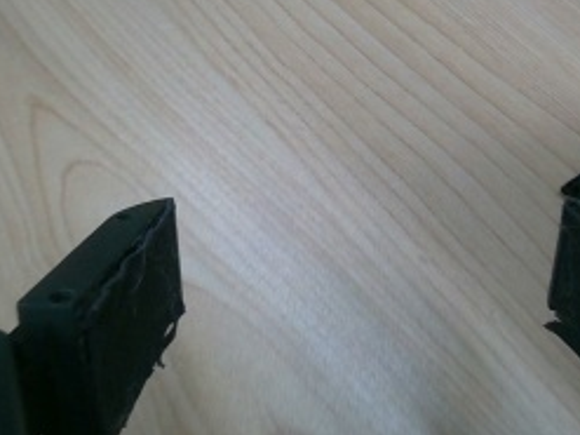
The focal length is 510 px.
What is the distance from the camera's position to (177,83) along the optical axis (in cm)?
17.4

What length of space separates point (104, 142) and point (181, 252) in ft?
0.155

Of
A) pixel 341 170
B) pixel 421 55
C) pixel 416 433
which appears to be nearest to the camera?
pixel 416 433

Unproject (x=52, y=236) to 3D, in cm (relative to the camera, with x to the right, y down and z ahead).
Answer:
(-6.7, 0.5, 14.8)

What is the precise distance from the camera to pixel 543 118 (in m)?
0.164

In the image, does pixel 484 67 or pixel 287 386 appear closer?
pixel 287 386

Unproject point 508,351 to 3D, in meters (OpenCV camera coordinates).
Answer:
(0.056, 0.035, 0.130)

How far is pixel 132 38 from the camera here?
18.4 cm

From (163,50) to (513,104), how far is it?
12.3 centimetres

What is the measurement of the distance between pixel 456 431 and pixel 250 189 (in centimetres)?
8.5

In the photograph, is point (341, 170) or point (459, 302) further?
point (341, 170)

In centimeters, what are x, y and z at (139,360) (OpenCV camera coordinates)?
(-2.4, 2.3, 8.3)

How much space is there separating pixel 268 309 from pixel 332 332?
0.70 inches

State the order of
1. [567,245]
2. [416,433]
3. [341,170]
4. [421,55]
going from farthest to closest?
[421,55] > [341,170] > [416,433] > [567,245]

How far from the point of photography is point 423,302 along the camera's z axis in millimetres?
137

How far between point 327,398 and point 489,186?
0.079 metres

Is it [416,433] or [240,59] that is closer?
[416,433]

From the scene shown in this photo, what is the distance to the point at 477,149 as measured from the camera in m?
0.159

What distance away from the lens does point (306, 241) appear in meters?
0.146

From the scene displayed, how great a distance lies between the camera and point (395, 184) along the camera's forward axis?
154 mm

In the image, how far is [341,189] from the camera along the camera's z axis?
0.503ft

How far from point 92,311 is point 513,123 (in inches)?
5.66

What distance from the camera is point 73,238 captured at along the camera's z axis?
148mm
